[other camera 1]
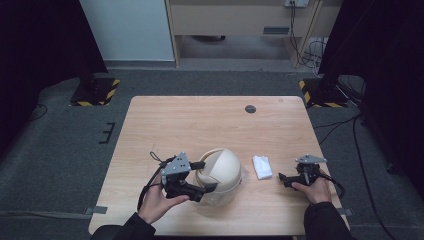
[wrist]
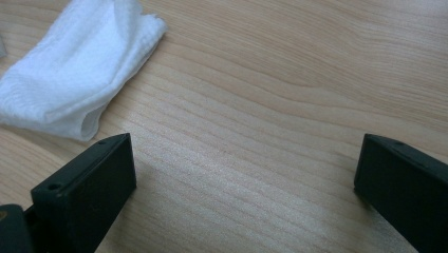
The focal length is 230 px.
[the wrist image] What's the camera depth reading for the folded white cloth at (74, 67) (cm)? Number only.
11.2
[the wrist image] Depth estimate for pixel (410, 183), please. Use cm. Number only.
6.3
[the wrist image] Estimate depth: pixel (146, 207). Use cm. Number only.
9.5
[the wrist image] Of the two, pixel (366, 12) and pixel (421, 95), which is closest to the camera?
pixel (421, 95)
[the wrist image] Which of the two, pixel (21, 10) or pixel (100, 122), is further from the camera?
pixel (21, 10)
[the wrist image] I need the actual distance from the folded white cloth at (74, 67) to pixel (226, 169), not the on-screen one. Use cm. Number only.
8.9
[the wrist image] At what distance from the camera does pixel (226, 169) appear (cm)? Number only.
10.0
